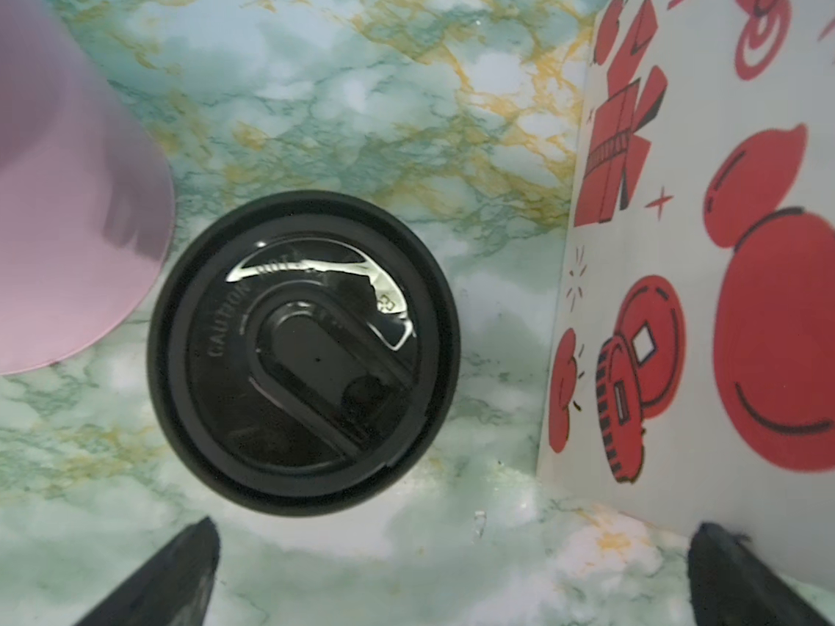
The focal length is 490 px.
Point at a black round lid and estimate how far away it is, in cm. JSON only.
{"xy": [306, 335], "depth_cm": 14.1}
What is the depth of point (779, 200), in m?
0.094
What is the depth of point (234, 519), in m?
0.166
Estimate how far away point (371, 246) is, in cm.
14.7
